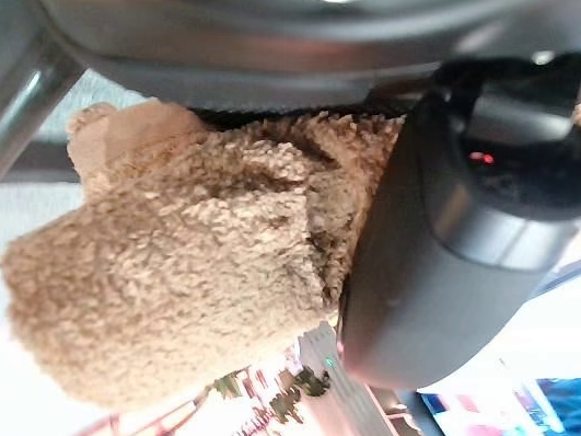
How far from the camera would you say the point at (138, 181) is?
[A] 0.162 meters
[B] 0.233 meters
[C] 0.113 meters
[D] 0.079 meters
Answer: D
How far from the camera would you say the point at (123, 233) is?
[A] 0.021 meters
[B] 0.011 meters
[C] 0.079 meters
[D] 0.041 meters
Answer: C
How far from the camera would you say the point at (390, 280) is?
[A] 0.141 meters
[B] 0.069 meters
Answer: B
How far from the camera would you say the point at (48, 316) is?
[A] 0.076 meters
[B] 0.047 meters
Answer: A
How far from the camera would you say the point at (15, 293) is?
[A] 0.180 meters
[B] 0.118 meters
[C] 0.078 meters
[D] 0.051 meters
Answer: C
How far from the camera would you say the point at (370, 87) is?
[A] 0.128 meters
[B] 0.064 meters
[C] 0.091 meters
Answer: B
